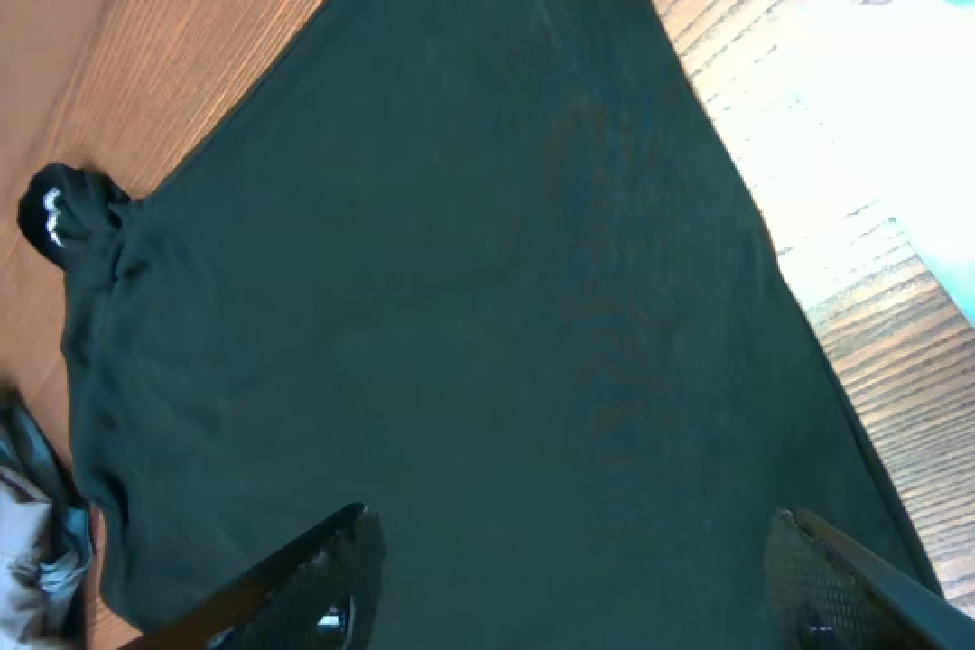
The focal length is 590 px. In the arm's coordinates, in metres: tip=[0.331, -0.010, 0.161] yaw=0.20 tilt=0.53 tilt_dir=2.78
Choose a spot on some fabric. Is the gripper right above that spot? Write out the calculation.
Fabric: pixel (436, 313)
Where the gripper would land: (754, 349)
Offset right in the picture: about -0.172 m
Offset up in the picture: about 0.003 m
Picture right, in the arm's axes = (cos(yaw), sin(yaw)) = (cos(0.20), sin(0.20)) = (0.980, 0.199)
Picture up, in the arm's axes = (-sin(yaw), cos(yaw)) = (-0.199, 0.980)
Move = offset right * picture right + offset up * picture up = -0.172 * (0.980, 0.199) + 0.003 * (-0.199, 0.980) = (-0.169, -0.031) m
Target = tip + move = (0.331, -0.010) + (-0.169, -0.031) = (0.162, -0.041) m
Length of the move = sqrt((-0.169)^2 + (-0.031)^2) = 0.172 m
Lined up (within 0.02 m)? 0.172 >= 0.02, so no
